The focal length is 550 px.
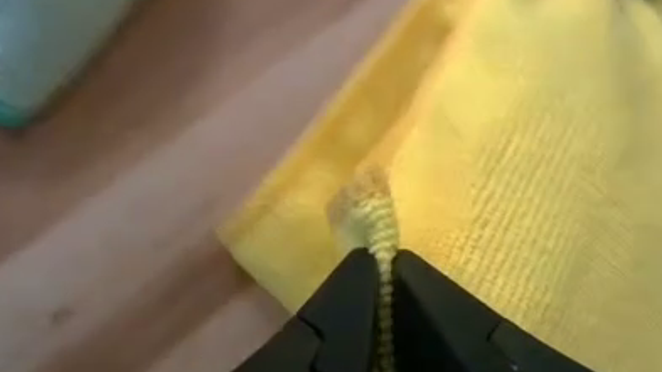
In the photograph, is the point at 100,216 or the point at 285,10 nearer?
the point at 100,216

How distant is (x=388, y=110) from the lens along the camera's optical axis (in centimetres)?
15.8

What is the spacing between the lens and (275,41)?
0.526 ft

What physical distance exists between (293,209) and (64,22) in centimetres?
7.4

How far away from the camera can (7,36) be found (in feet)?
0.437

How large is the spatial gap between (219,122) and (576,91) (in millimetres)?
103

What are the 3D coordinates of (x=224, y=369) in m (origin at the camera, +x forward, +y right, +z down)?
(0.139, -0.027, 0.047)

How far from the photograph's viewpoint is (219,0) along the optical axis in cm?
16.0

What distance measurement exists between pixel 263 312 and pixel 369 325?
7.6cm

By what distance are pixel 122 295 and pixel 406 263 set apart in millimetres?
79

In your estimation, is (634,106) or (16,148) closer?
(16,148)

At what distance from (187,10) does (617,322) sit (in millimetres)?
150

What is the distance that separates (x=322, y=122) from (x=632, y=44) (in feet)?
0.332

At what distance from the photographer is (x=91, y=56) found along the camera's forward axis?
147mm

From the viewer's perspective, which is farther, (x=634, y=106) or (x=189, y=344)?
(x=634, y=106)

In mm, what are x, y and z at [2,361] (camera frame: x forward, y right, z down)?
(130, -78, 42)

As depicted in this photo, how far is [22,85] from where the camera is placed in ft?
0.447

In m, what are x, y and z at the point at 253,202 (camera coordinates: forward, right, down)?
(0.147, -0.021, 0.005)

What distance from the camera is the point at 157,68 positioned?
5.99 inches

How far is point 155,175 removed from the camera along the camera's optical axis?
14.6cm

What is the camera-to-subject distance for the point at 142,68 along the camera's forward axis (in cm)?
15.1
